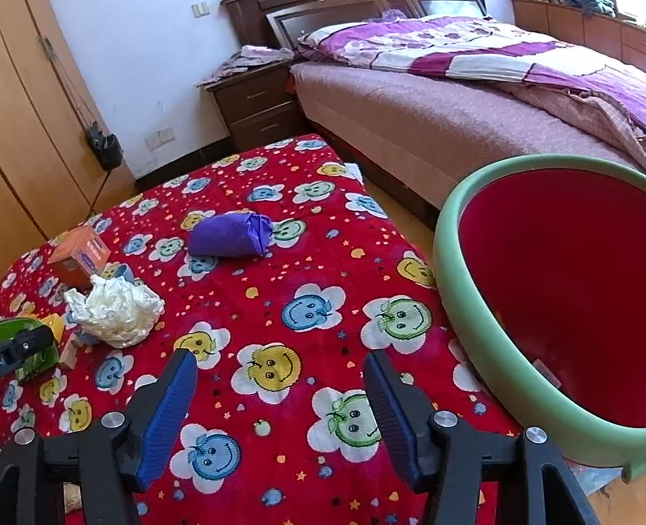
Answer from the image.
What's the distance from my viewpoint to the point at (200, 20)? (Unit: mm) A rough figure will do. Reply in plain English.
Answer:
It's roughly 1375 millimetres from the lens.
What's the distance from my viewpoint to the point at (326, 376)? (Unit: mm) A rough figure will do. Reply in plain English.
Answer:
It's roughly 156 millimetres from the lens.
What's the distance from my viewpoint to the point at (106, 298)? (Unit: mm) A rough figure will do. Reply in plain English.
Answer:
It's roughly 185 millimetres from the lens.
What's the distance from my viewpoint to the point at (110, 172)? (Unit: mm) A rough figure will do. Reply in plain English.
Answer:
It's roughly 1337 millimetres from the lens.
